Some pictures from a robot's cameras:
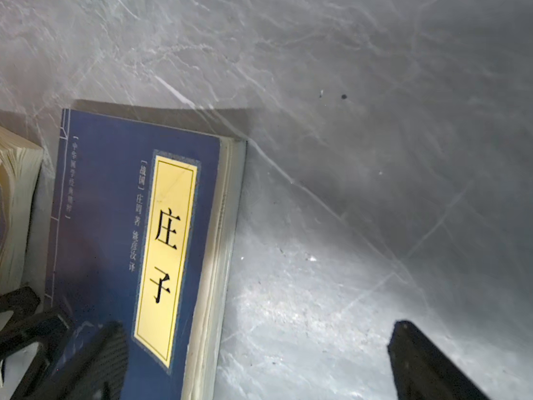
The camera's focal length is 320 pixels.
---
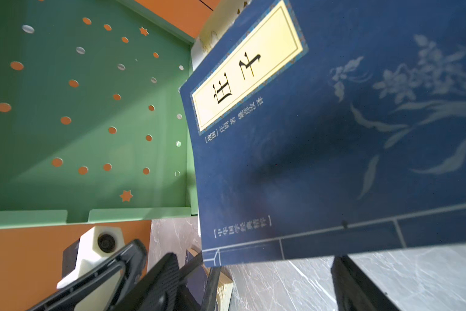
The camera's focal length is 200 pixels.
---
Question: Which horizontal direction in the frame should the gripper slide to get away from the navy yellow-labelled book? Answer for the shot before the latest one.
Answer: right

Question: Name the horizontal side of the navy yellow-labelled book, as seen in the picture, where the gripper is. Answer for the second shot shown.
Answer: left

